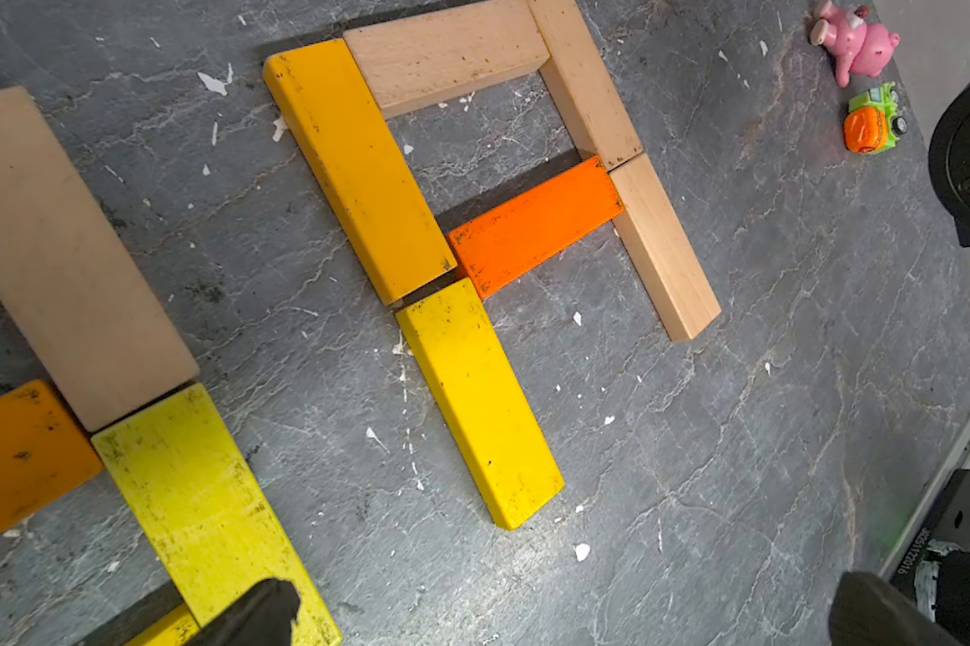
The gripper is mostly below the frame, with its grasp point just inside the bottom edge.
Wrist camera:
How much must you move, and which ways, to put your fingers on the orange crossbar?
13 mm left, then 6 mm up, then 170 mm forward.

